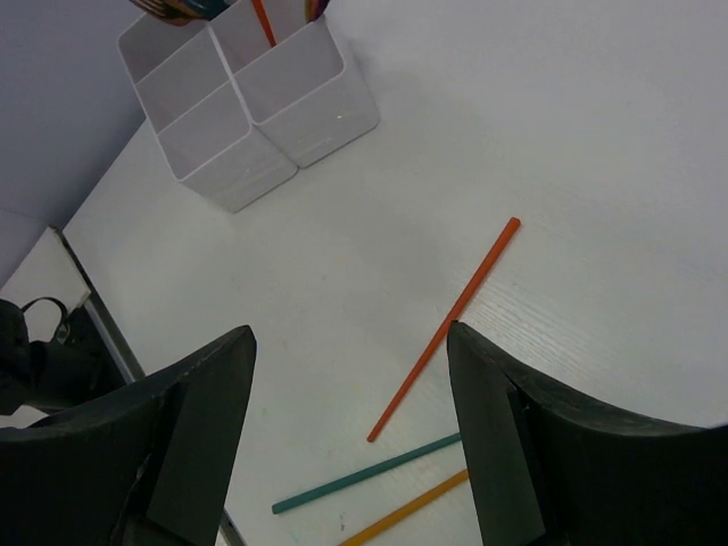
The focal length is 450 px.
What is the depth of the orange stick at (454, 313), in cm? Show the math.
Real span ~ 18.7 cm
Edges: (370, 442), (517, 219)
Span in pixels = sqrt((517 - 370)**2 + (442 - 219)**2) = 267 px
Distance from the camera = focal length * real span / span in pixels = 450 * 18.7 / 267 = 31.5 cm
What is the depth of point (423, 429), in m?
0.300
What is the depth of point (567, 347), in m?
0.276
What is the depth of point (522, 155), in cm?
33.5
